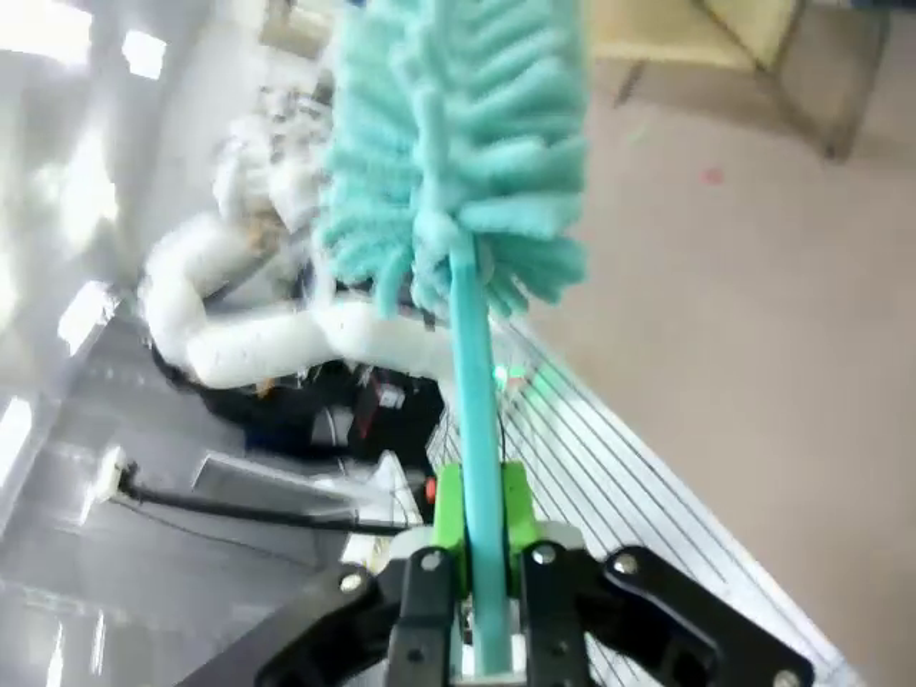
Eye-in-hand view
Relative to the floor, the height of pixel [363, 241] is 16.9 in.
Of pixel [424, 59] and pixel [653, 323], pixel [653, 323] is lower.
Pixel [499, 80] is 16.2 in above the floor.
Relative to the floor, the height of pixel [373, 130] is 17.2 in.
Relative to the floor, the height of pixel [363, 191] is 17.1 in.
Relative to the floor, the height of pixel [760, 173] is 0.0 in.
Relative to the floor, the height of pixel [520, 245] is 15.3 in.
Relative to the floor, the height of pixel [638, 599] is 15.0 in.
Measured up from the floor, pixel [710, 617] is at 14.8 in.
